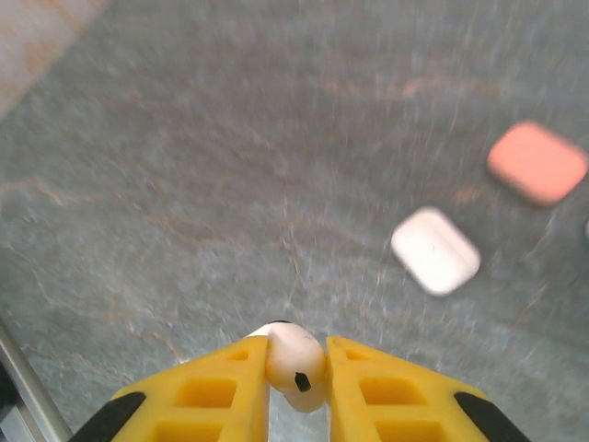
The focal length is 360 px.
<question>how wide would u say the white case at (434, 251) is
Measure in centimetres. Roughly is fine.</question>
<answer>~6 centimetres.</answer>
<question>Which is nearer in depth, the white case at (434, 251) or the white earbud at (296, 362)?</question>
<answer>The white earbud.</answer>
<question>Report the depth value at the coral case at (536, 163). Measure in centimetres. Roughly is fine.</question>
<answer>~26 centimetres.</answer>
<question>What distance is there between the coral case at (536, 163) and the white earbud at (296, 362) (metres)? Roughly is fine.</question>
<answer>~0.25 metres.</answer>
